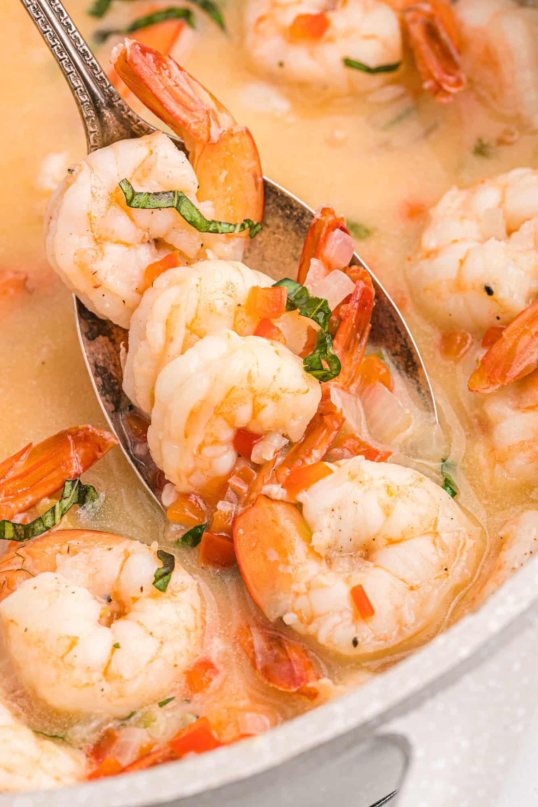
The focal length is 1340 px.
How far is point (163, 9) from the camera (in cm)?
34.8
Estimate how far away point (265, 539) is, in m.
0.248
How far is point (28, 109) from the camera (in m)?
0.333
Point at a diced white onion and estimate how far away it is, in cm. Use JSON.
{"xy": [384, 413], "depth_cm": 27.6}
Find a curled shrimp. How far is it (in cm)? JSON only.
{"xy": [359, 556], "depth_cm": 25.0}
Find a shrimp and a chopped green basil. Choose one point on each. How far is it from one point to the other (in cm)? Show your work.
Shrimp: at (152, 166), depth ~ 26.2 cm
Chopped green basil: at (184, 210), depth ~ 26.2 cm
Difference in the image plane ~ 1.1 cm
Depth difference = 26.2 - 26.2 = 0.0 cm
Straight-line distance = sqrt(difference in the image plane**2 + depth difference**2) = sqrt(1.1**2 + 0.0**2) = 1.1 cm
